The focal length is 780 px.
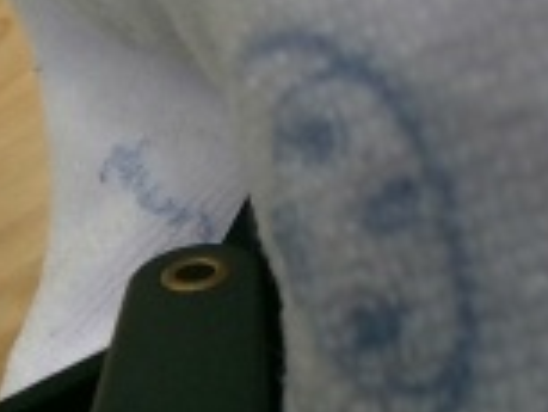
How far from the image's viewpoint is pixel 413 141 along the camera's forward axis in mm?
55

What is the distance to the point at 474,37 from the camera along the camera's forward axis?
0.051m

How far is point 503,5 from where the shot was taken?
1.96 inches

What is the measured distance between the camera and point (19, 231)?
219mm

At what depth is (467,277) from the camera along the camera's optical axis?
5.4 centimetres

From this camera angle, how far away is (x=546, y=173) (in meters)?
0.050

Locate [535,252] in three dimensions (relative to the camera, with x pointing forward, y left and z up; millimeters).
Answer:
(52, -18, -3)

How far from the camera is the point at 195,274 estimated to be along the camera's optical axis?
0.297ft

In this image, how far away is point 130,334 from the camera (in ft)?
0.257

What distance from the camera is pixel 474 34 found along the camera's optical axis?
5.1 cm

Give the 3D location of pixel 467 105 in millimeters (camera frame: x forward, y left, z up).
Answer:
(52, -13, 7)
